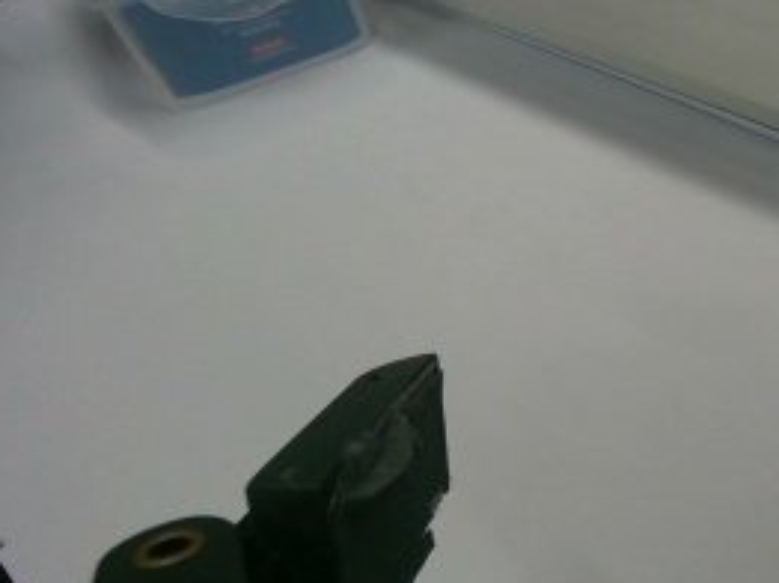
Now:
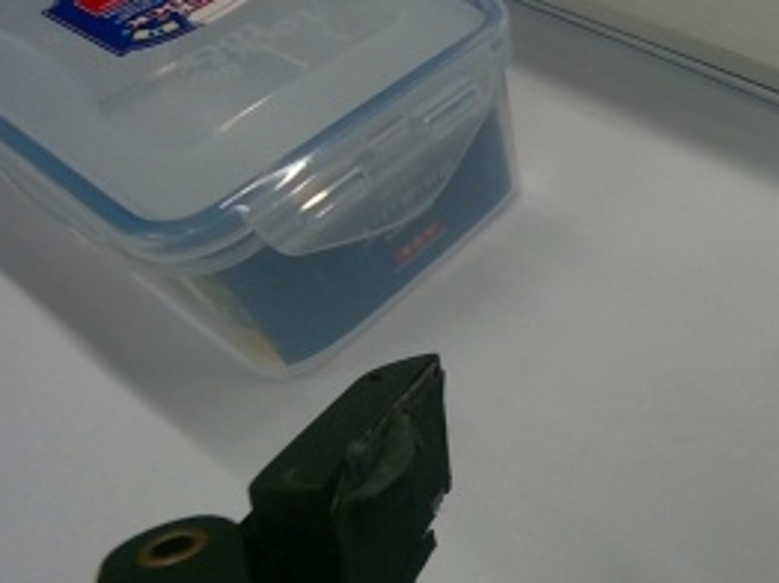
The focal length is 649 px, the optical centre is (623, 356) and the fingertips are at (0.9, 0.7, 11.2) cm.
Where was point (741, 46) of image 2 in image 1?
[775, 100]
